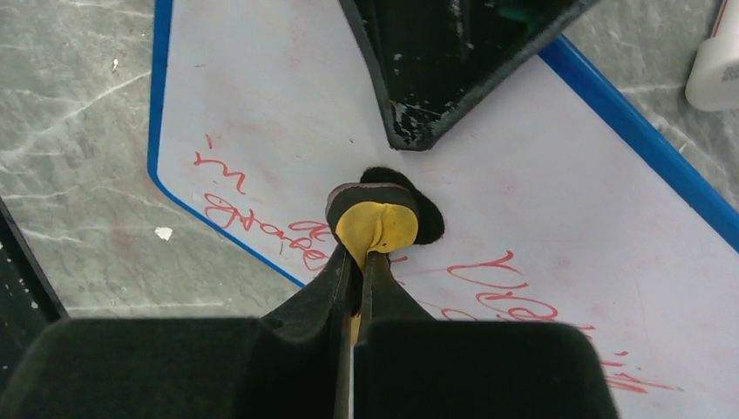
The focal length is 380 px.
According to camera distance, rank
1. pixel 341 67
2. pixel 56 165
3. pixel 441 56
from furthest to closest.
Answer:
pixel 56 165, pixel 341 67, pixel 441 56

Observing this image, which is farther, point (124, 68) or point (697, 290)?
point (124, 68)

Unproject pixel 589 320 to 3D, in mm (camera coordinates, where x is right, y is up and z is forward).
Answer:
(89, -47, 157)

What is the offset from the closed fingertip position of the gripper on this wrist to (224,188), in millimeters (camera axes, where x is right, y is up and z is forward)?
(-70, 28, 39)

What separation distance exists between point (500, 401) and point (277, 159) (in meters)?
0.140

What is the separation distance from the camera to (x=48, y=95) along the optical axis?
0.217 m

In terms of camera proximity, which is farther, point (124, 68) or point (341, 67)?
point (124, 68)

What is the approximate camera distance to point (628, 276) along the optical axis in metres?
0.132

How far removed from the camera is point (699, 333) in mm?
139

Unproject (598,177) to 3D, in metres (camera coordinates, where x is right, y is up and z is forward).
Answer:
(0.064, 0.009, 0.108)

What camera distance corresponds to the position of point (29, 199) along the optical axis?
0.726 ft

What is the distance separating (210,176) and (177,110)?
0.126 ft

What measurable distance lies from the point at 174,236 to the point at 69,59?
11.7 centimetres

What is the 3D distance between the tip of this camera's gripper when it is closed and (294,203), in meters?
0.047

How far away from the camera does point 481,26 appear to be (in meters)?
0.078

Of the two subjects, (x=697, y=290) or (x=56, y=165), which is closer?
(x=697, y=290)

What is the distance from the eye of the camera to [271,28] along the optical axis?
0.113 m

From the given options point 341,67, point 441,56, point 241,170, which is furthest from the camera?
point 241,170

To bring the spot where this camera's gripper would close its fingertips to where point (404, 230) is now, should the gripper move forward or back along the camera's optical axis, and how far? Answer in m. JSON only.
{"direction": "back", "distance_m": 0.019}

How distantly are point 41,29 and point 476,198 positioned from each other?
258 mm

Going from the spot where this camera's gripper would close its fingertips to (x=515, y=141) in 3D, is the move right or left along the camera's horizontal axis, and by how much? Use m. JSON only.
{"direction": "right", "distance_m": 0.046}

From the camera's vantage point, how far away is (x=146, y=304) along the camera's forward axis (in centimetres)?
24.0

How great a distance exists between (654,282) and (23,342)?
331 millimetres

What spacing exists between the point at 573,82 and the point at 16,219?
294mm

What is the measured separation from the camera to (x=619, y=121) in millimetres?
94

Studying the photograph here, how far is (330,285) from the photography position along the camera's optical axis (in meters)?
0.100

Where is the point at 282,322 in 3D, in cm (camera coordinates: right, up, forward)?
(-1.8, -2.3, 7.4)
